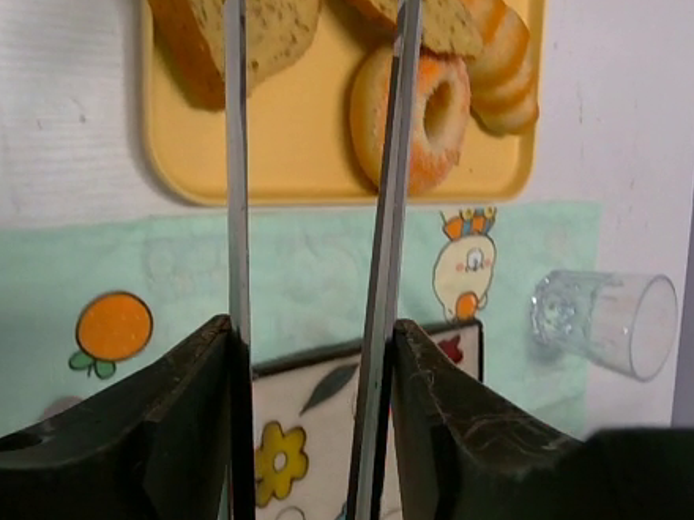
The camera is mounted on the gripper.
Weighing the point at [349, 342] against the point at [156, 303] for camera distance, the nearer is the point at [156, 303].
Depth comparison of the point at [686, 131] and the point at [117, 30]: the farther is the point at [686, 131].
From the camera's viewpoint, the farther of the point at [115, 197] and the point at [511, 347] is the point at [511, 347].
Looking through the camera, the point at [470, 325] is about 44 cm away.
